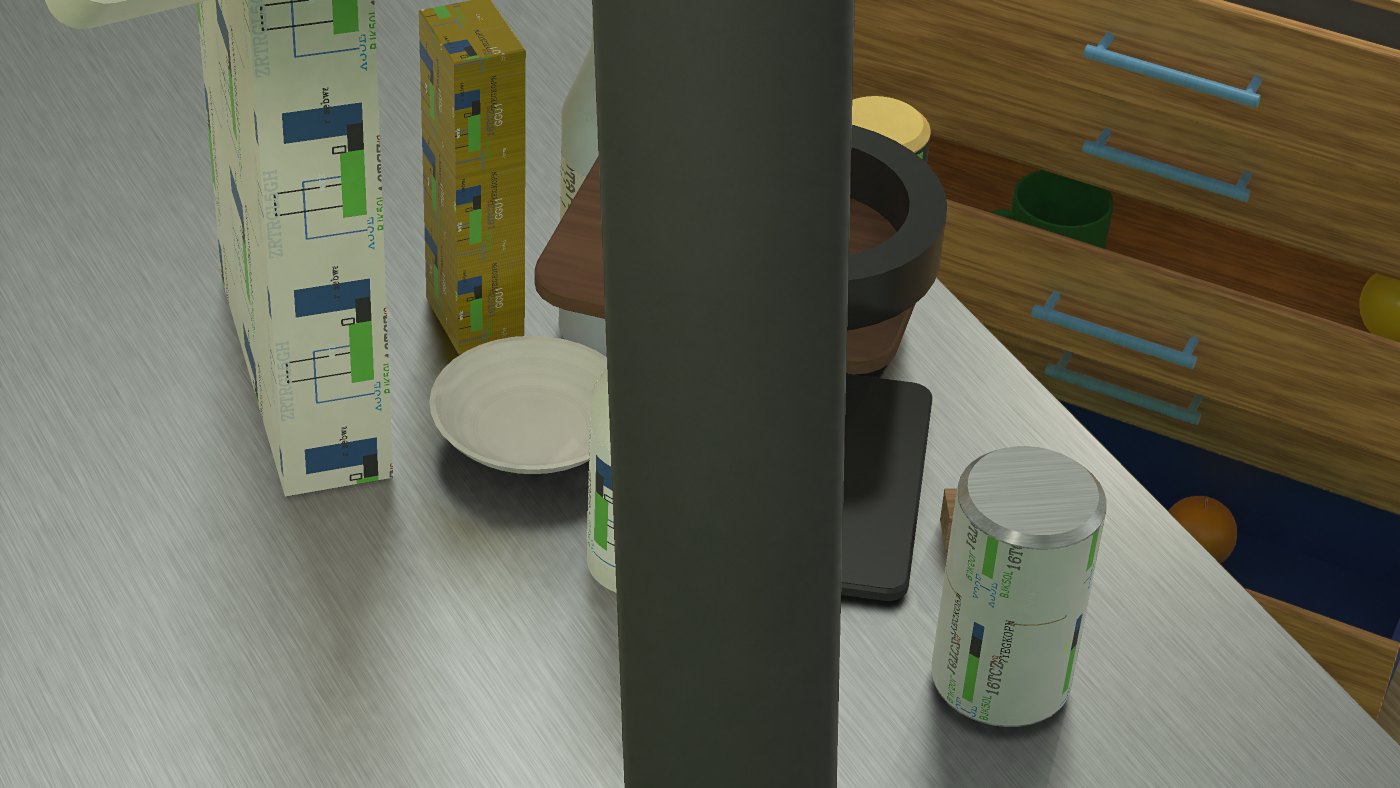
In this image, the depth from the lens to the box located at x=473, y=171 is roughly 134.5 cm.
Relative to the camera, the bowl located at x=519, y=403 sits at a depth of 138.5 cm.
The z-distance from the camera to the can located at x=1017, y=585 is 117.0 cm.
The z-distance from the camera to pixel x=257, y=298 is 129.9 cm.
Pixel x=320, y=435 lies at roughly 131.0 cm from the camera.
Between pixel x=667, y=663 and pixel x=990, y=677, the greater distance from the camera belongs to pixel x=990, y=677.
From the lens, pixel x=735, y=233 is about 68.6 cm away.
